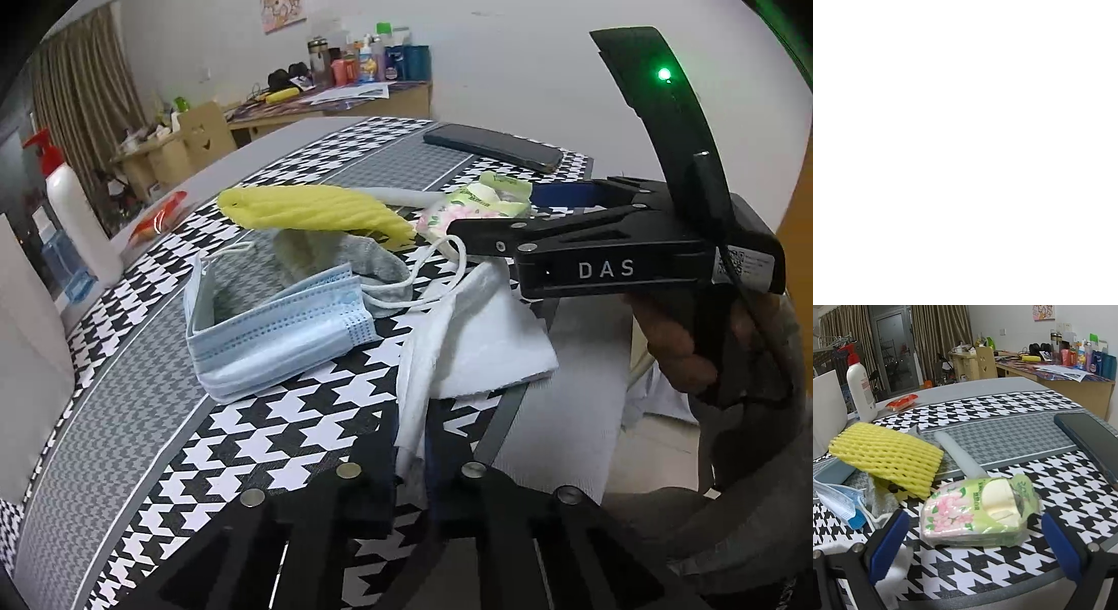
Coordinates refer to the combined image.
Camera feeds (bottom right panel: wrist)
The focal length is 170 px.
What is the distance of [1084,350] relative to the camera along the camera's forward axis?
0.676 meters

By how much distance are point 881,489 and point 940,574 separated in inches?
3.68

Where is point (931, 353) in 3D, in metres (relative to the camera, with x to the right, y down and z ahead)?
(-0.744, -2.190, 3.102)

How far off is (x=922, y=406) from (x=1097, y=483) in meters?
0.361

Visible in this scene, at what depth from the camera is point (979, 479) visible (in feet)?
0.461

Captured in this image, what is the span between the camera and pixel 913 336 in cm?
291.4

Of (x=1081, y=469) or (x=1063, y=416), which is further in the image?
(x=1063, y=416)

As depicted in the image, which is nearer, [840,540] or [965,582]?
[965,582]

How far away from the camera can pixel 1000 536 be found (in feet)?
0.343

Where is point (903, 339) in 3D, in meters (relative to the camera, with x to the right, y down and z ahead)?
(-1.392, -2.603, 2.939)

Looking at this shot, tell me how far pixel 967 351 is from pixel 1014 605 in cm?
271.9

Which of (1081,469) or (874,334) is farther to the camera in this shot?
(874,334)

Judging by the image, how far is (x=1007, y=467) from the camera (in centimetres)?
17.9

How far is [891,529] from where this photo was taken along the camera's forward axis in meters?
0.086

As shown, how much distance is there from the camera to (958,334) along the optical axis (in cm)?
298.0

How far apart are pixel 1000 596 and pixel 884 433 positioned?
181 mm

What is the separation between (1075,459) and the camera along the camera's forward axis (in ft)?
0.574
